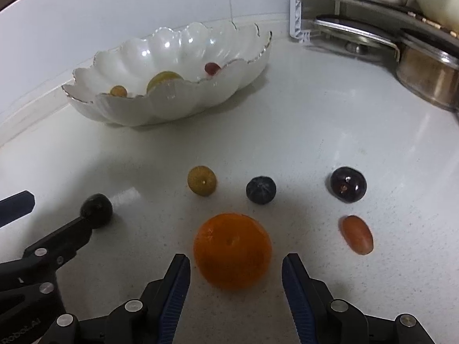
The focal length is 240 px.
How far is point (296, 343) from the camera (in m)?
0.119
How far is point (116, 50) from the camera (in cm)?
32.9
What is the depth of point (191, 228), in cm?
17.5
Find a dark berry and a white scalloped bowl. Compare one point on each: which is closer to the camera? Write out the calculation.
Dark berry: pixel (262, 188), depth ~ 17.7 cm
White scalloped bowl: pixel (240, 49), depth ~ 31.9 cm
Depths: 17.7 < 31.9
Answer: dark berry
